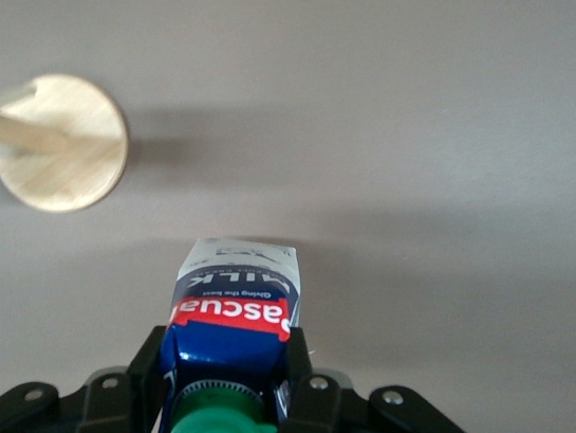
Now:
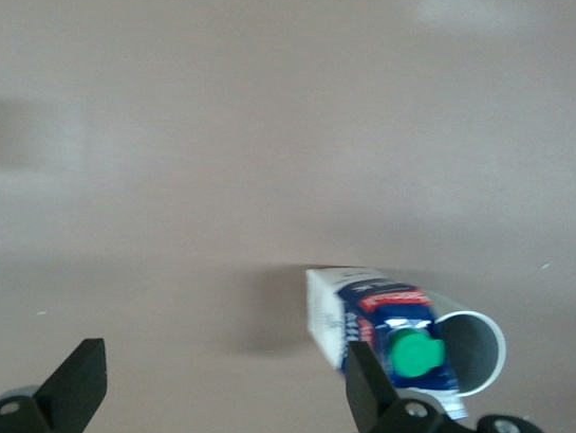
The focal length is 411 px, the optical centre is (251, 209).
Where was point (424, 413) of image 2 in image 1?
on the gripper
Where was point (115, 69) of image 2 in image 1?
[382, 59]
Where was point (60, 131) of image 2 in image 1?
[322, 138]
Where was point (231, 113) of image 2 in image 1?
[521, 99]
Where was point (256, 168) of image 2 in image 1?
[553, 162]
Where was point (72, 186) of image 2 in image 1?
[339, 201]
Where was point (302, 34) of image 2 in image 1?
out of view
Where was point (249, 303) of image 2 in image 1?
[554, 322]
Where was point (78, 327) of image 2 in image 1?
[354, 365]
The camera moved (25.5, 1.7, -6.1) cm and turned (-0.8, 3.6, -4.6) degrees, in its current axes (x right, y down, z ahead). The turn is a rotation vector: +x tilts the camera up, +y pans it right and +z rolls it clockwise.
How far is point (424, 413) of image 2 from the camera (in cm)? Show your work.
In image 1: it moves with the camera, so can't triangulate
Depth ≈ 10.2 cm
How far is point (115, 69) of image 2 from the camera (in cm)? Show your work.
In image 1: (382, 59)
Lens distortion: small
Corrected for the turn = (382, 59) rotated by (0.8, -3.6, 4.6) degrees = (366, 65)
Shift in x = 366 - 115 = 251 px
Pixels from centre = 366 - 251 = 115 px
Depth = (focal length · move right - pixels from centre · move ahead) / shift = (411 · 25.5 - 115 · (-6.1)) / 251 = (10480.5 - (-701.5)) / 251 = 11182 / 251 = 44.5 cm
